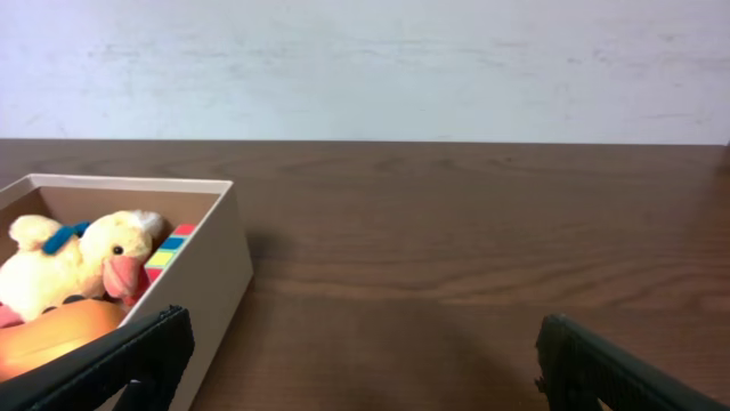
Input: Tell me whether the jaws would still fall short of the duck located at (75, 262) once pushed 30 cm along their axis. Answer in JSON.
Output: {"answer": false}
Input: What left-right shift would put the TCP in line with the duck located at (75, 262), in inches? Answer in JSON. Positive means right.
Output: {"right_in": -8.4}
